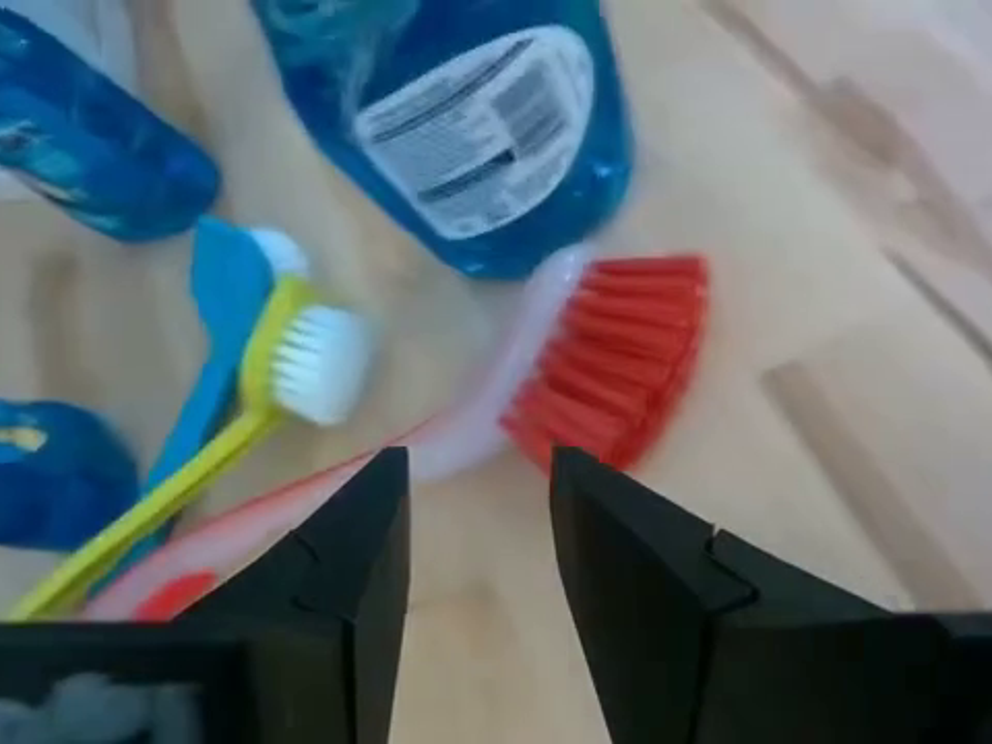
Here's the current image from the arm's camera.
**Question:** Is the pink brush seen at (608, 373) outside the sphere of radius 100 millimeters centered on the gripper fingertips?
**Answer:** No

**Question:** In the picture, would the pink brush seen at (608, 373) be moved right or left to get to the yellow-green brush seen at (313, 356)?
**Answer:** Left

